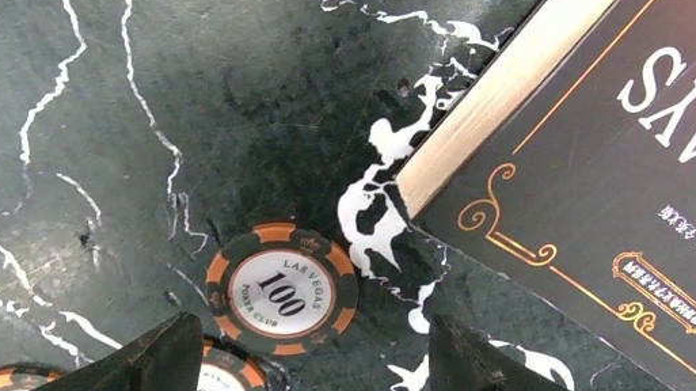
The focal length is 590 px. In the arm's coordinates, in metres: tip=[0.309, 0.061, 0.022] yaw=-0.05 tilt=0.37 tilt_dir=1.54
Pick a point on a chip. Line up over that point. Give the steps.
Chip: pixel (282, 276)
Going straight down, the gripper lands at: (312, 305)
Gap right in the picture ≈ -0.007 m
Gap up in the picture ≈ 0.010 m
Picture right, in the arm's axes = (cos(yaw), sin(yaw)) = (cos(-0.05), sin(-0.05)) = (0.999, -0.050)
Picture up, in the arm's axes = (-sin(yaw), cos(yaw)) = (0.050, 0.999)
Move = gap right * picture right + gap up * picture up = -0.007 * (0.999, -0.050) + 0.010 * (0.050, 0.999) = (-0.006, 0.010) m
New position = tip + move = (0.309, 0.061) + (-0.006, 0.010) = (0.303, 0.071) m
Distance to move = sqrt((-0.006)^2 + 0.010^2) = 0.012 m
Lined up to begin with (within 0.02 m)? 0.012 < 0.02, so yes
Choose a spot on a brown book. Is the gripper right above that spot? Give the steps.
Brown book: pixel (665, 167)
Going straight down, the gripper lands at: (312, 305)
Gap right in the picture ≈ 0.078 m
Gap up in the picture ≈ 0.044 m
Picture right, in the arm's axes = (cos(yaw), sin(yaw)) = (cos(-0.05), sin(-0.05)) = (0.999, -0.050)
Picture up, in the arm's axes = (-sin(yaw), cos(yaw)) = (0.050, 0.999)
Move = gap right * picture right + gap up * picture up = 0.078 * (0.999, -0.050) + 0.044 * (0.050, 0.999) = (0.080, 0.040) m
New position = tip + move = (0.309, 0.061) + (0.080, 0.040) = (0.389, 0.101) m
Distance to move = sqrt(0.080^2 + 0.040^2) = 0.089 m
Lined up (within 0.02 m)? 0.089 >= 0.02, so no
